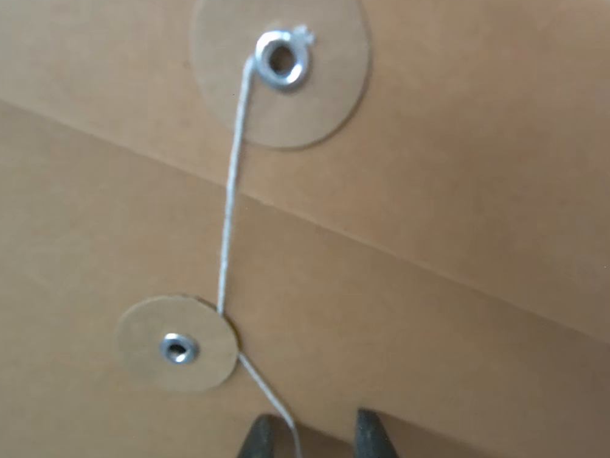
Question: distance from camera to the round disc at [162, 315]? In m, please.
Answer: 0.08 metres

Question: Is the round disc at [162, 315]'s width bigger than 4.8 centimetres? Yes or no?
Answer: No

